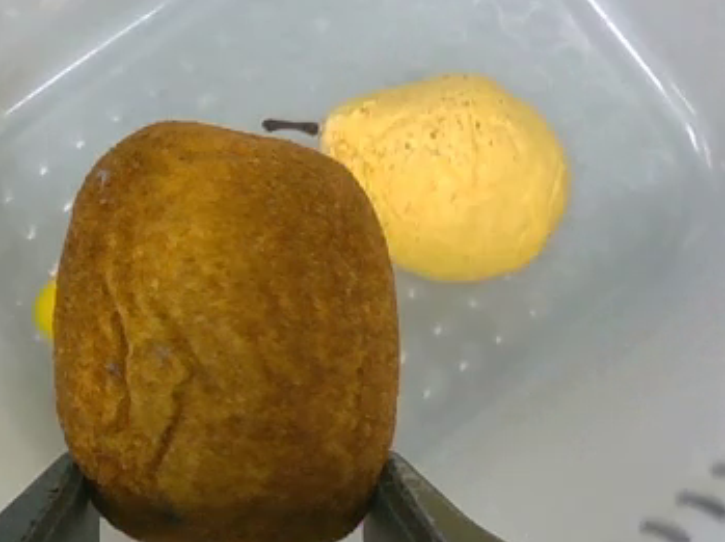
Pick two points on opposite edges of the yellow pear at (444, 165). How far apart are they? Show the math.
Real span ≈ 8.0 cm
Edge pixels: (375, 92), (534, 259)
Span in the image = √((534 - 375)² + (259 - 92)²) = 231 px
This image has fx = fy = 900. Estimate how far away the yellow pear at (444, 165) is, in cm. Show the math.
Distance from the camera = focal length · real span / span in the image = 900 · 8.0 / 231 = 31.2 cm
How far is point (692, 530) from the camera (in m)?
0.21
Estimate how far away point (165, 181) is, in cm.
12.5
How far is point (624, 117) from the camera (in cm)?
36.5
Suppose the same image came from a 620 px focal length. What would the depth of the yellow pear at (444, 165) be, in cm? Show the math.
Distance from the camera = focal length · real span / span in the image = 620 · 8.0 / 231 = 21.5 cm
